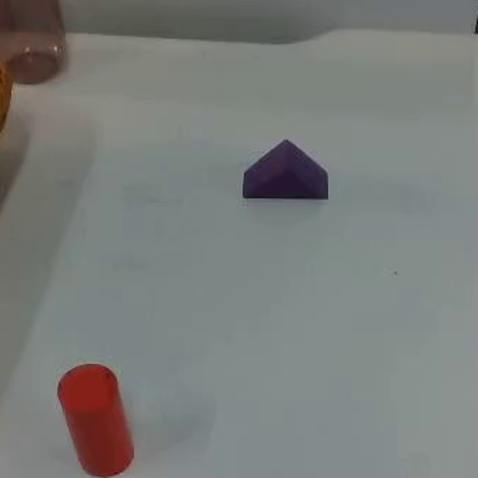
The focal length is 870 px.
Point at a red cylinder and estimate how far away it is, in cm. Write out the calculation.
Pixel: (96, 420)
Edge pixels: (68, 427), (126, 412)
Size in pixels = √((126 - 68)² + (427 - 412)²) = 60 px
Physical size ≈ 2.8 cm
Distance = focal length · physical size / size in pixels = 870 · 2.8 / 60 = 40.6 cm
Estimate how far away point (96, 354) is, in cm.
49.4
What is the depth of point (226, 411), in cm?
46.7
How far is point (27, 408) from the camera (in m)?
0.468
